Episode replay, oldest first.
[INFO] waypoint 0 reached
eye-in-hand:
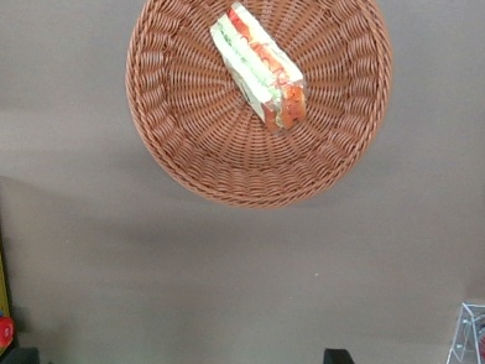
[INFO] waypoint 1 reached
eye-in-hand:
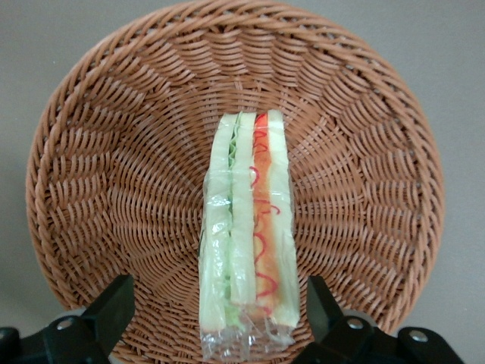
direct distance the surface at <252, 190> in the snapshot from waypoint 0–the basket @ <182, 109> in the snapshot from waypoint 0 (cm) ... 13.1
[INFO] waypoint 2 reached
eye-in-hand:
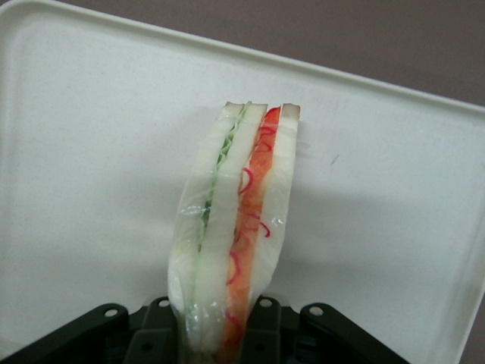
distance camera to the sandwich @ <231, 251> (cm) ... 10.9
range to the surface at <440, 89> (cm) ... 21.0
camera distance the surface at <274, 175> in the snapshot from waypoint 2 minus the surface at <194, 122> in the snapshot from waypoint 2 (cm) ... -8.5
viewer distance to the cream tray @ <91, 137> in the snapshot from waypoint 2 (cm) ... 20.4
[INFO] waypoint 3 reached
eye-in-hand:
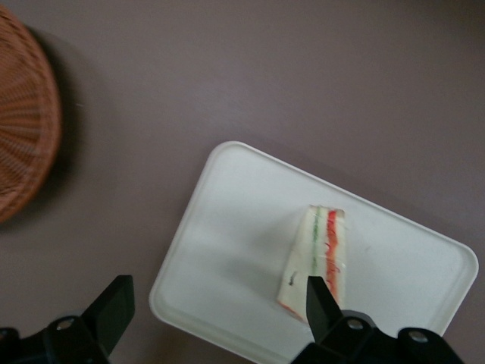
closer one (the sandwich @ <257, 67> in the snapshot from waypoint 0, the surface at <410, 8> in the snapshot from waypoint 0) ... sandwich @ <257, 67> in the snapshot from waypoint 0
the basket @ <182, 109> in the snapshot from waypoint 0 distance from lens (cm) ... 59.0
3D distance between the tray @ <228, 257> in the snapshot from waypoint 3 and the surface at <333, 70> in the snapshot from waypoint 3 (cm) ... 27.6
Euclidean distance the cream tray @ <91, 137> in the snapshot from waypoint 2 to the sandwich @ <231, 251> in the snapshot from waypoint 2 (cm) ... 15.1
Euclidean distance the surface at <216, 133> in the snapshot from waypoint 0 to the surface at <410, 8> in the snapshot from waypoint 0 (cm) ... 26.5
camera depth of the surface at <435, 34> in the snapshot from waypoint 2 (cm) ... 20.4
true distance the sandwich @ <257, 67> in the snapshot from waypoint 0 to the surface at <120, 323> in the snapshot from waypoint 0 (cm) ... 43.4
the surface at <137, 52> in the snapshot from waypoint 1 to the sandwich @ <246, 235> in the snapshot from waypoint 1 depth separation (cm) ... 3.8
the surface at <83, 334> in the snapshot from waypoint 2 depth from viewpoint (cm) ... 9.8
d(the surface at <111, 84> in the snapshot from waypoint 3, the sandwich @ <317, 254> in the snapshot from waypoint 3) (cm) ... 34.5
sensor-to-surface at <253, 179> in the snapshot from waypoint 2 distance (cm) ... 12.0
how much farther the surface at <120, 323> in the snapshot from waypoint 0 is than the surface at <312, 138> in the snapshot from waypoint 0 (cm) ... 9.8
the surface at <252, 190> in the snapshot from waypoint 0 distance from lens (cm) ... 58.5
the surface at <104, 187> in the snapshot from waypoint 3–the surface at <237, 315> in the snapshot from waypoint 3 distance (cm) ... 25.0
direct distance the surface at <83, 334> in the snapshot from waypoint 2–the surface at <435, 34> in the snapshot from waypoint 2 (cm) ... 26.6
